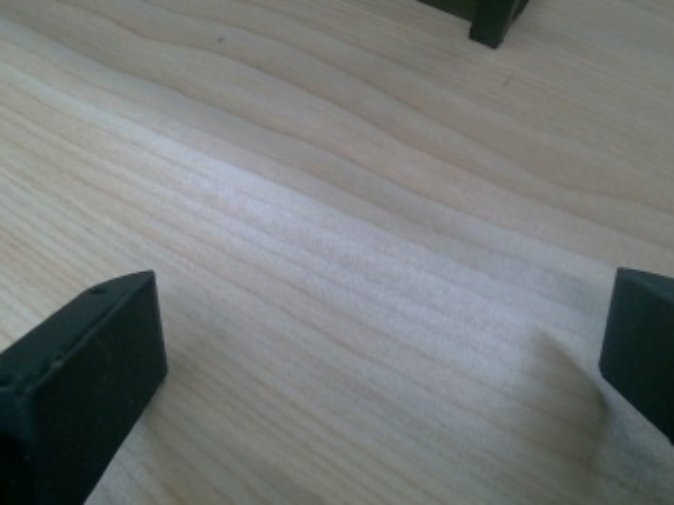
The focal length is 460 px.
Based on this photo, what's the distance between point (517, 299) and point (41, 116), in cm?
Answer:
About 14.8 centimetres.
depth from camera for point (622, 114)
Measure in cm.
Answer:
About 15.1 centimetres.
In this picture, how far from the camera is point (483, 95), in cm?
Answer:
About 15.2 centimetres.
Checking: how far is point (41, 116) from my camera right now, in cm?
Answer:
About 13.8 centimetres.
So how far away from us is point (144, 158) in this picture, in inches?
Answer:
About 5.2 inches.
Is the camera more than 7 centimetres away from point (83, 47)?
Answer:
Yes.
